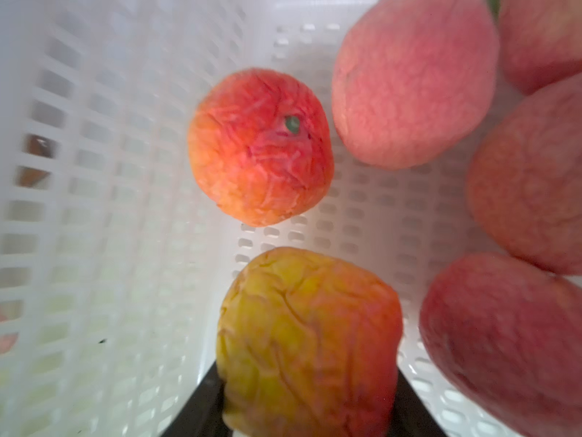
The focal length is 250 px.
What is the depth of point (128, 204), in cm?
10.7
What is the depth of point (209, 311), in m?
0.154
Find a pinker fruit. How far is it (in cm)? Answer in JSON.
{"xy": [260, 146], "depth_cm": 9.1}
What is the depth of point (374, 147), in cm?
10.3
